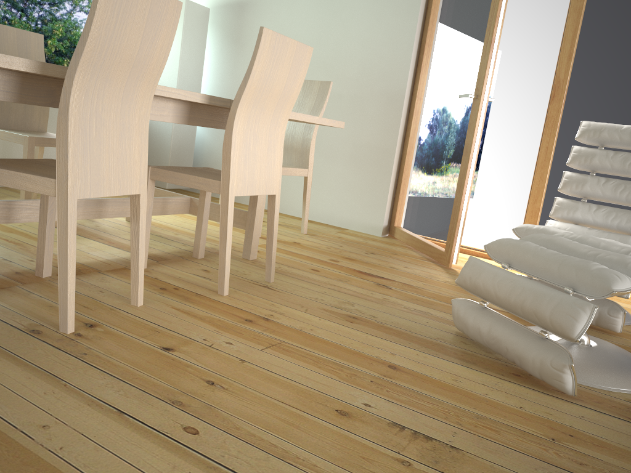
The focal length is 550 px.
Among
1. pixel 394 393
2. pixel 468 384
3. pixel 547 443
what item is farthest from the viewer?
pixel 468 384

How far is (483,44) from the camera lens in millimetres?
3108

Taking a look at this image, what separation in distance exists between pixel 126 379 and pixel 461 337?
123 centimetres

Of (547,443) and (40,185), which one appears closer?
(547,443)

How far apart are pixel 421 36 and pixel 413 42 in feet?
0.45

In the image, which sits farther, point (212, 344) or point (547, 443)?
point (212, 344)

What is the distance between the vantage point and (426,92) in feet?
12.3

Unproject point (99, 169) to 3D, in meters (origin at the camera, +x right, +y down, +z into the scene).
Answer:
(-0.64, -0.15, 1.62)

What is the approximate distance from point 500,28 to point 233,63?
2.33 metres

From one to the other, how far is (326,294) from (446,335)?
55 centimetres

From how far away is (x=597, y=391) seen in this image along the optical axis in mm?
1732

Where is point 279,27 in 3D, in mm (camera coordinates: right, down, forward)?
(-286, -1530, 4334)

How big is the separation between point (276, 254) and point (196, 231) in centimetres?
51

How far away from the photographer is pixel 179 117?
218 cm

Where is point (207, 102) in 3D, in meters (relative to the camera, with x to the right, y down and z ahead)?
(-0.42, -0.46, 2.13)

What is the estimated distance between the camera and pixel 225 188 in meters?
2.08

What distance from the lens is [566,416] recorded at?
152 cm

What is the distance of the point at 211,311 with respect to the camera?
6.35 feet

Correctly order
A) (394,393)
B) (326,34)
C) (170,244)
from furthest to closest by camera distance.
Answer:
(326,34) > (170,244) > (394,393)

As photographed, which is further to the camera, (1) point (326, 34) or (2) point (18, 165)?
(1) point (326, 34)

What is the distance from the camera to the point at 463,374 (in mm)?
1705

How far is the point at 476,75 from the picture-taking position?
124 inches

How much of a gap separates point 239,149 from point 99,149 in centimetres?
60
